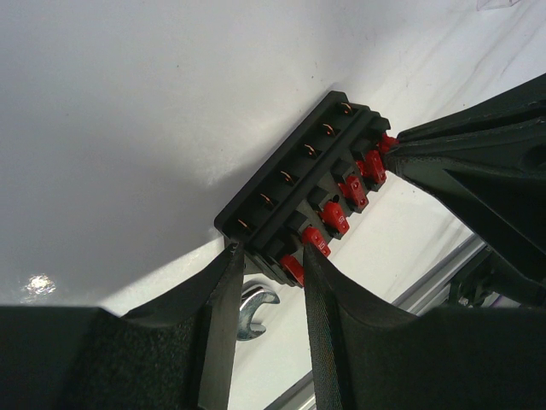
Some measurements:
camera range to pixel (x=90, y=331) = 3.3 centimetres
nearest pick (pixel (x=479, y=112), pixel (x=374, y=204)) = pixel (x=479, y=112)
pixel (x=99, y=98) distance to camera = 10.9 centimetres
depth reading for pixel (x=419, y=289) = 34.3 centimetres
